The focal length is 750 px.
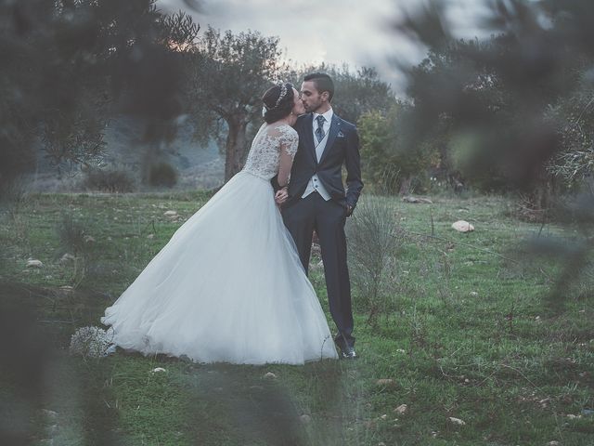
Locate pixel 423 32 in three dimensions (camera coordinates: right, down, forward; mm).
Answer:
(181, -272, 1072)

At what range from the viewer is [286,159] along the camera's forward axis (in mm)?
5516

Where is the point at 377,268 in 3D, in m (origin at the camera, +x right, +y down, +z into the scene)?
(0.81, 0.46, 7.60)

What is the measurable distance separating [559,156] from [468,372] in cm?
408

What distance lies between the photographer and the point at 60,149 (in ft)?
3.46

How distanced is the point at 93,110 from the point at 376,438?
2.53 meters

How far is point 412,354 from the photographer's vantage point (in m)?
5.67

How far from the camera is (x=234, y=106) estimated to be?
2.25 metres

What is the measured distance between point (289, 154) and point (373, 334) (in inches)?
75.7

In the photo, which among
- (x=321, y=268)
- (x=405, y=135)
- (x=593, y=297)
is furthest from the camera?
(x=321, y=268)

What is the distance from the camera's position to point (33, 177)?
0.99 metres

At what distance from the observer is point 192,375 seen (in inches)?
43.8

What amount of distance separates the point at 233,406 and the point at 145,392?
3.47 metres

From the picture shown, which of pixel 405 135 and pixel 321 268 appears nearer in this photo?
pixel 405 135

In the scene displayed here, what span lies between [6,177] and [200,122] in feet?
0.89

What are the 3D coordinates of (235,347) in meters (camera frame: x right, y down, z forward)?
(-0.37, 0.74, 4.50)

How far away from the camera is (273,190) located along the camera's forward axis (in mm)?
5840

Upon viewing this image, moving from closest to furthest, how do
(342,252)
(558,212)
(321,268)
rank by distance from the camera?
(558,212)
(342,252)
(321,268)

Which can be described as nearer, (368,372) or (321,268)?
(368,372)

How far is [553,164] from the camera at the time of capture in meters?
1.40

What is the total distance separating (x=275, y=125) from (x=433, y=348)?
6.97 ft

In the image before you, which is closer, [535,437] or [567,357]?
[535,437]

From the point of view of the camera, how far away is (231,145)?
2.69 metres
